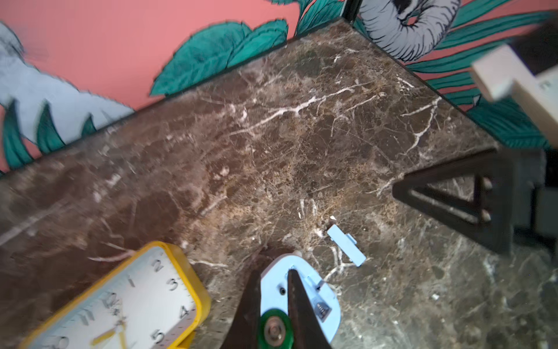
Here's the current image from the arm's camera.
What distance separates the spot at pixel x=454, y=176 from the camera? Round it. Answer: Its depth is about 15 cm.
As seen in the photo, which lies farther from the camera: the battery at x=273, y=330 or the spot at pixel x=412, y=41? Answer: The spot at pixel x=412, y=41 is more distant.
